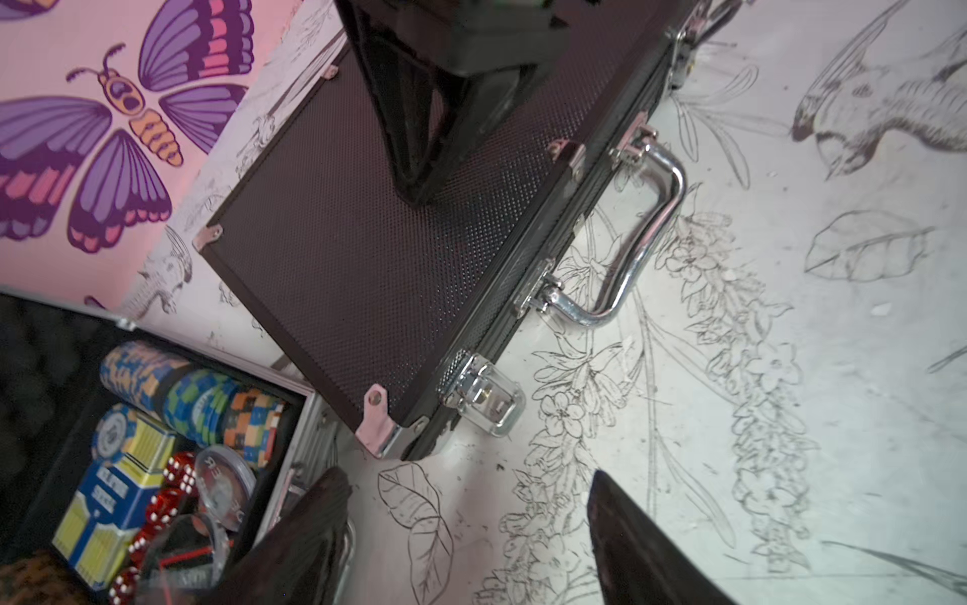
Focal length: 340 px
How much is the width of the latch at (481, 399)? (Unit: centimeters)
2.6 centimeters

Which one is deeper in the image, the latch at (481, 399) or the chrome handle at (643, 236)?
the chrome handle

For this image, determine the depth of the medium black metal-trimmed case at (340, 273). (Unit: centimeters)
17.8 centimeters

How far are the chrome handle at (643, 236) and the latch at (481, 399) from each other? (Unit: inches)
4.8 inches

